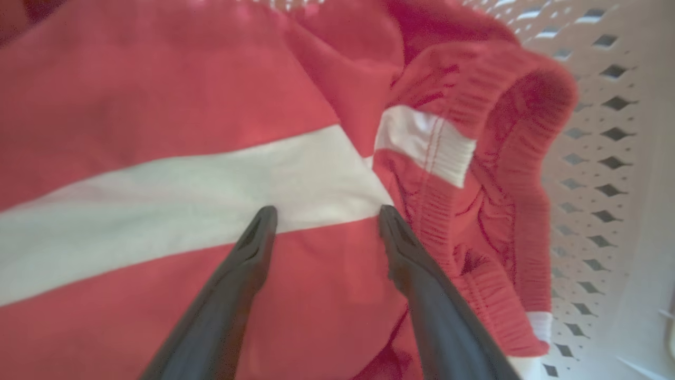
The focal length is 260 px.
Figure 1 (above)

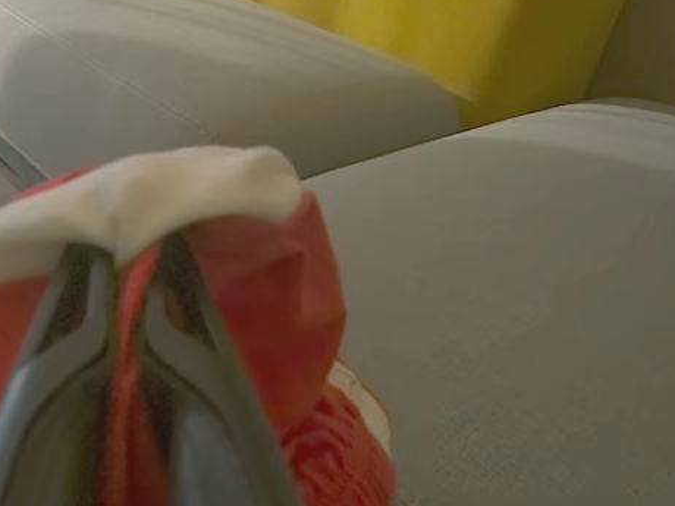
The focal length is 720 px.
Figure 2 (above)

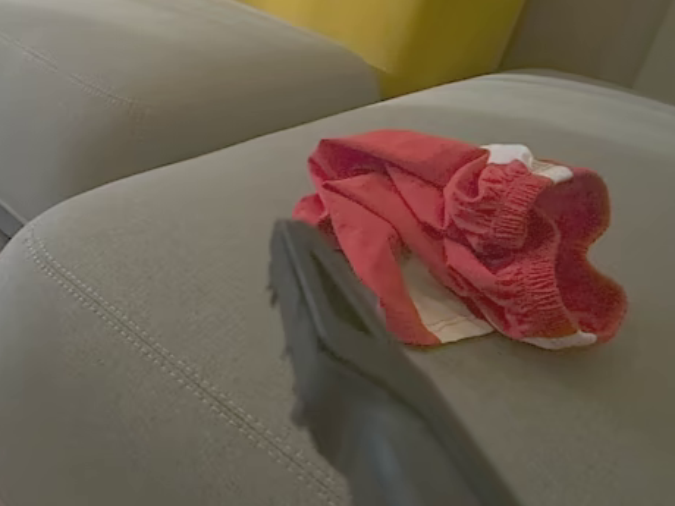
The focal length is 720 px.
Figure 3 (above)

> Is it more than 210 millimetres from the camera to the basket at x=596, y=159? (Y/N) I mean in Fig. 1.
N
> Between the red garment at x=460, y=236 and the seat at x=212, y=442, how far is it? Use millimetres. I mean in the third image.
199 millimetres
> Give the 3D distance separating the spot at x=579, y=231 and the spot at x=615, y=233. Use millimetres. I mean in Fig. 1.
About 14 millimetres.
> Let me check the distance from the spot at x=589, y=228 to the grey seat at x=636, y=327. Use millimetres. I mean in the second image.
Straight line: 156 millimetres.
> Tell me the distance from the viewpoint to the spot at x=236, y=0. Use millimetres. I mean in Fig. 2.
About 1343 millimetres.
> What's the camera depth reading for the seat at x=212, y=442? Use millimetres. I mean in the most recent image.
Maybe 420 millimetres.
